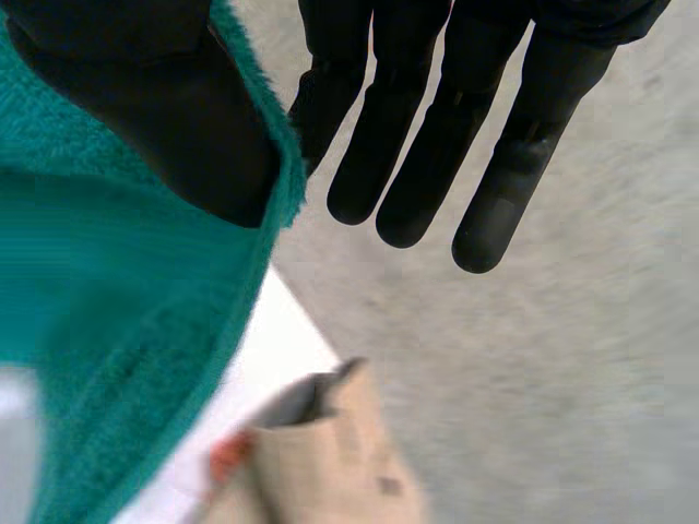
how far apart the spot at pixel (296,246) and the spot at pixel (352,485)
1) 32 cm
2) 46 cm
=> 2
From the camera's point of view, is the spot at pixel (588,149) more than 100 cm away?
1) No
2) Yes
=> 1
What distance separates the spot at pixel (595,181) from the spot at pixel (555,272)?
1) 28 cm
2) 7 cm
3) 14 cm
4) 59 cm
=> 3
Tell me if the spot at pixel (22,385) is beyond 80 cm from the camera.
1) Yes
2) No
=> 2
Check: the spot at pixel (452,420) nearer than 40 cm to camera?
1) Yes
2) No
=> 2
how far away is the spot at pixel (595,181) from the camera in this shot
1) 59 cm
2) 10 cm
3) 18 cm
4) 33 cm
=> 1
